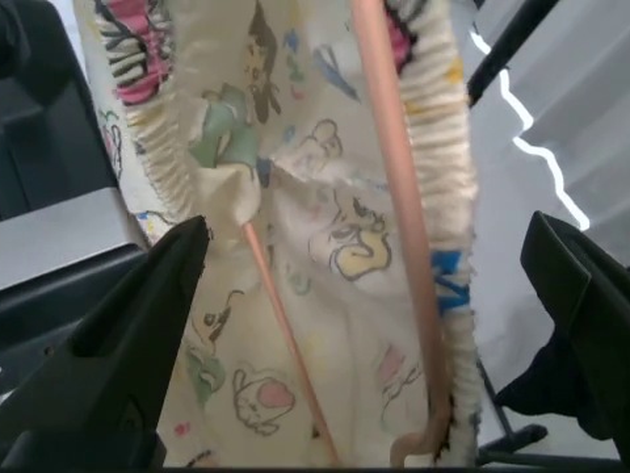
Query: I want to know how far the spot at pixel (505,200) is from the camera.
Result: In camera coordinates, the spot at pixel (505,200) has a depth of 1.424 metres.
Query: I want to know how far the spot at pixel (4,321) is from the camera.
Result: In camera coordinates, the spot at pixel (4,321) has a depth of 0.311 metres.
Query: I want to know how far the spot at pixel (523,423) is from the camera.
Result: In camera coordinates, the spot at pixel (523,423) has a depth of 1.127 metres.
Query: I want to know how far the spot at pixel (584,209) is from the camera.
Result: In camera coordinates, the spot at pixel (584,209) has a depth of 1.430 metres.
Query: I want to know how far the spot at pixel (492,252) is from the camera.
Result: In camera coordinates, the spot at pixel (492,252) has a depth of 1.333 metres.
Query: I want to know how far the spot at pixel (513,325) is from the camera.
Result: In camera coordinates, the spot at pixel (513,325) has a depth of 1.249 metres.
